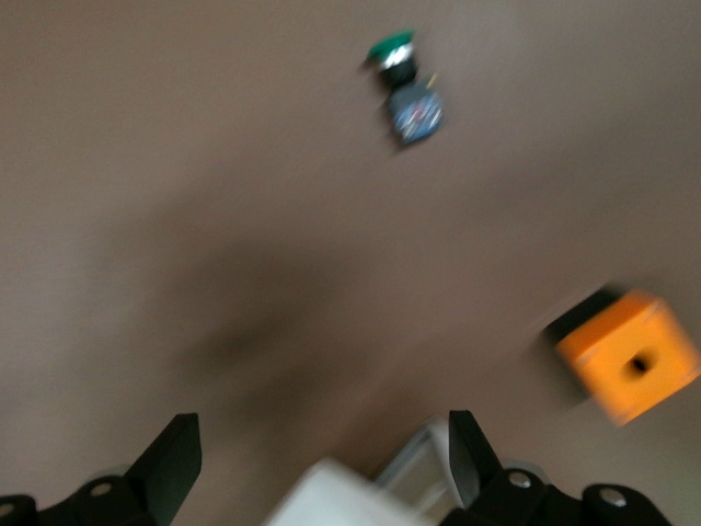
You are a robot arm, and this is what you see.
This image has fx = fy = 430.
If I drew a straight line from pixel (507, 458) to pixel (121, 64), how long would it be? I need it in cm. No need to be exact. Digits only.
51
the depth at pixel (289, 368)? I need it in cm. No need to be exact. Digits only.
40
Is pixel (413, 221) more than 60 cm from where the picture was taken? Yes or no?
No.
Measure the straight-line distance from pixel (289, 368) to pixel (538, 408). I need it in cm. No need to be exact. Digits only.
25
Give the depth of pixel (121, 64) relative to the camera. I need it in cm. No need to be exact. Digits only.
35
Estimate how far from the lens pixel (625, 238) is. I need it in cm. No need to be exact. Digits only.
38
